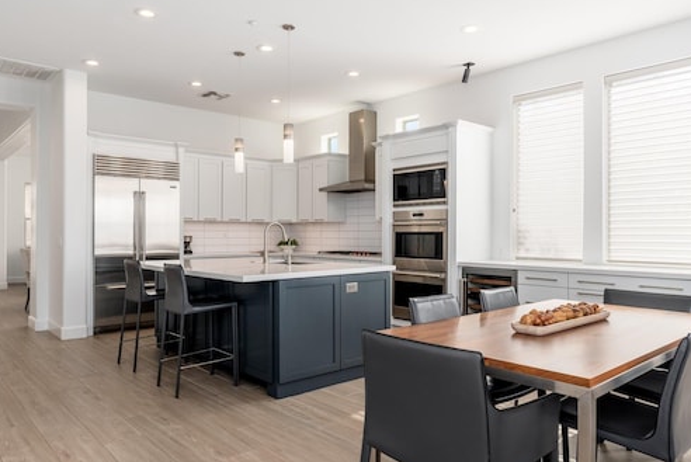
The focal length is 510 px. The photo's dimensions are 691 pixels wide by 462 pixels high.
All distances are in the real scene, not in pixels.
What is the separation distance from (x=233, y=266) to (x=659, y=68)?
405cm

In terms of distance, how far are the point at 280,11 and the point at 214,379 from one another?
2954 mm

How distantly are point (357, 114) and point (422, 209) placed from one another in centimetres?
186

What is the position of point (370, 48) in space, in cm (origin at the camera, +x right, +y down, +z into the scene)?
(22, -173, 490)

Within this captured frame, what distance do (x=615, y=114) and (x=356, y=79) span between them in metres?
2.63

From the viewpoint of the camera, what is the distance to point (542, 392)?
111 inches

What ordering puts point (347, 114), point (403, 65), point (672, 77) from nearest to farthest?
point (672, 77), point (403, 65), point (347, 114)

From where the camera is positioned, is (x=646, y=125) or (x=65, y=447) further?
(x=646, y=125)

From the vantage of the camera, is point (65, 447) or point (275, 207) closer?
point (65, 447)

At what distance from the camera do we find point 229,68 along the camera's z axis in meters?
5.34

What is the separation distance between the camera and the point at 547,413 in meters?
1.83

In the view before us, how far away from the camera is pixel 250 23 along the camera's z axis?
165 inches

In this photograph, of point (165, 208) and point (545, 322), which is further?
point (165, 208)

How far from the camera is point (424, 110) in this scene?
6.38 metres

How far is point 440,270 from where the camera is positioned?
5.45 m

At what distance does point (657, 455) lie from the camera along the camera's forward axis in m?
1.93

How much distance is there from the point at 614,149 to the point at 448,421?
4163 mm

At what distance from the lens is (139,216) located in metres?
5.95

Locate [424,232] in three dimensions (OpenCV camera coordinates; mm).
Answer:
(846, 15, 5622)

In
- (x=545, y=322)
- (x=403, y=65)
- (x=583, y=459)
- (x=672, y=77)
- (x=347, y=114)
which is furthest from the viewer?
(x=347, y=114)

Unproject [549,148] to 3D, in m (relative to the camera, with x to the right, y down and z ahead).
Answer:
(2.05, -0.84, 5.36)

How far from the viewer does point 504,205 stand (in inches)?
223

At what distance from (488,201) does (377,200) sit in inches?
51.0
